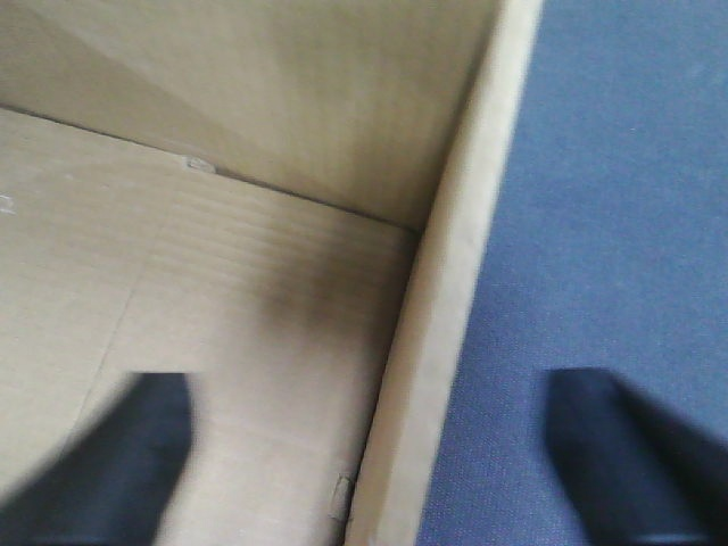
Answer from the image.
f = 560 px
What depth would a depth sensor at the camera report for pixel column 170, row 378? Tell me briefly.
Roughly 10.1 centimetres.
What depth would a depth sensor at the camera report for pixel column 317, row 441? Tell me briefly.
Roughly 27.3 centimetres.
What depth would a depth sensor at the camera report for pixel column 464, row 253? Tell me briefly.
Roughly 8.1 centimetres.
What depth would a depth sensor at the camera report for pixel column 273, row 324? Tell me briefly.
Roughly 30.3 centimetres.
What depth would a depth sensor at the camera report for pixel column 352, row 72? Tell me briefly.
Roughly 20.2 centimetres.
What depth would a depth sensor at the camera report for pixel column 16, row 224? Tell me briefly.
Roughly 31.0 centimetres.
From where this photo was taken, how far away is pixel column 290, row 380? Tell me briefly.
Estimated at 29.6 centimetres.
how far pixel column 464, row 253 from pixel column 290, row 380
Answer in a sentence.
My estimate is 23.1 centimetres.
